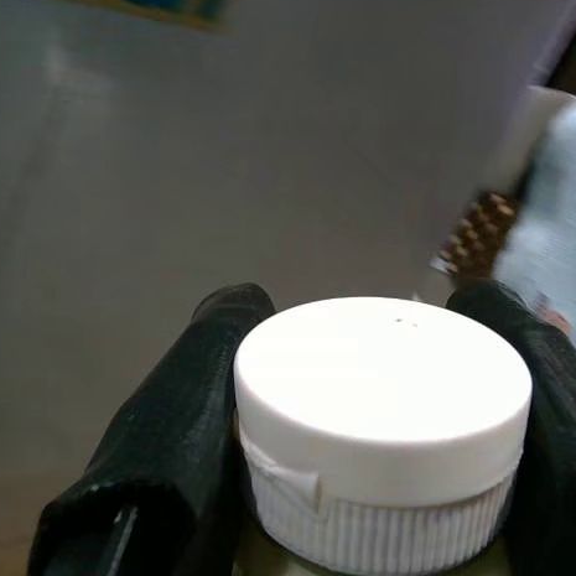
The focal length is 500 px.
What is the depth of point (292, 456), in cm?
5.5
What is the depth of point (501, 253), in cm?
73.0
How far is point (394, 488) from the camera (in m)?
0.05
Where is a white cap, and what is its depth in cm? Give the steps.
Location: (382, 392)
Endpoints: (239, 436), (524, 436)
Size in the image = 524 - 239 = 285 px
Actual size ≈ 3.4 cm
Distance from the camera = focal length * actual size / size in the image = 500 * 3.4 / 285 = 6.0 cm
